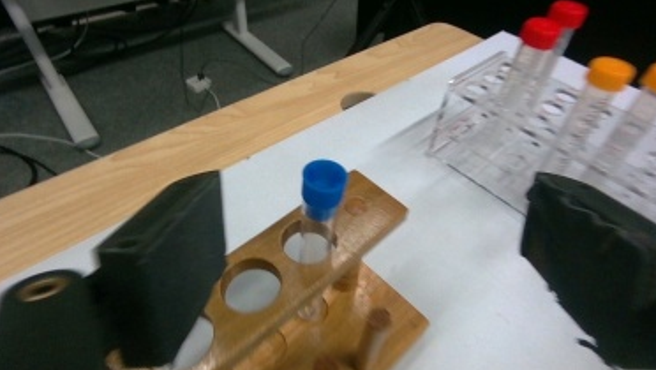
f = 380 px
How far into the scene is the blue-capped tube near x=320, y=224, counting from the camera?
147 millimetres

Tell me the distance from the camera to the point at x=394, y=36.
1480 millimetres

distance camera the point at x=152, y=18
1780 millimetres

